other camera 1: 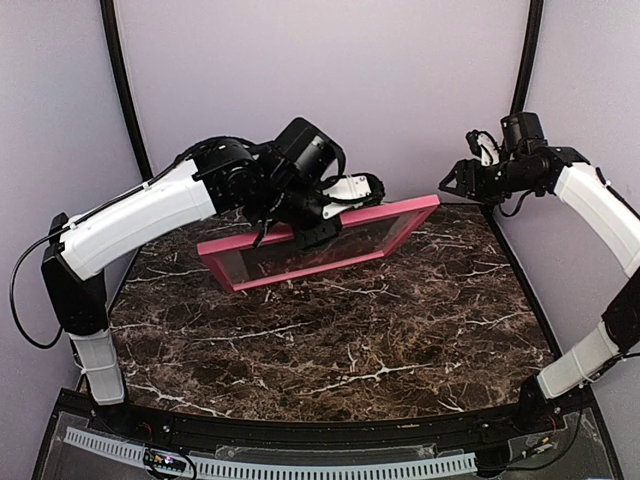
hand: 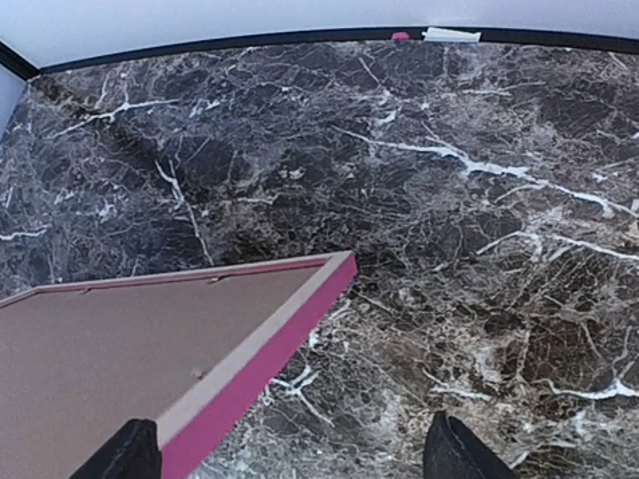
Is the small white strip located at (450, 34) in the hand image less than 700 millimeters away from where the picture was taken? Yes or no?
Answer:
Yes
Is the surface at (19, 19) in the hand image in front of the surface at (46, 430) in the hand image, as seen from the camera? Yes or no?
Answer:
No
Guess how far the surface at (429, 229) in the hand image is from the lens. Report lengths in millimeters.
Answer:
393 millimeters
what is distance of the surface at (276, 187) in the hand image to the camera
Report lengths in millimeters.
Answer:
460 millimeters
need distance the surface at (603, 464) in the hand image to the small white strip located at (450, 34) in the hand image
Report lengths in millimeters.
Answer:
436 millimeters
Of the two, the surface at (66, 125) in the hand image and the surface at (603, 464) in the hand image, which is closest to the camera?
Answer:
The surface at (603, 464) in the hand image
